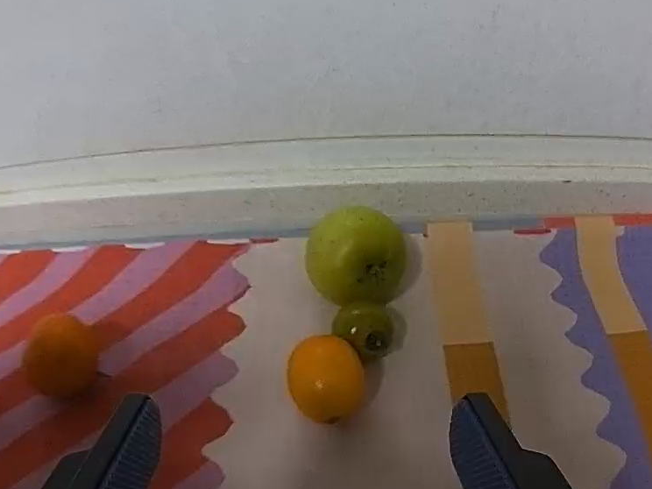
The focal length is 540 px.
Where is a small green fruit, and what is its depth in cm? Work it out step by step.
Location: (364, 322)
Edges: (344, 307), (391, 348)
Size in the image = √((391 - 344)² + (348 - 307)²) = 62 px
Real size ≈ 2.8 cm
Distance = focal length · real size / size in the image = 540 · 2.8 / 62 = 24.4 cm
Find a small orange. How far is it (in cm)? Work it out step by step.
Location: (324, 373)
Edges: (325, 335), (325, 422)
Size in the image = 422 - 335 = 87 px
Real size ≈ 3.6 cm
Distance = focal length · real size / size in the image = 540 · 3.6 / 87 = 22.3 cm
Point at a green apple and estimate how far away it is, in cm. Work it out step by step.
Location: (353, 258)
Edges: (305, 257), (405, 252)
Size in the image = √((405 - 305)² + (257 - 252)²) = 100 px
Real size ≈ 4.8 cm
Distance = focal length · real size / size in the image = 540 · 4.8 / 100 = 25.9 cm
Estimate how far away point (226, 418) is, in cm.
22.9
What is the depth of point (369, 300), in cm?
25.5
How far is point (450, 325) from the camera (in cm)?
25.7
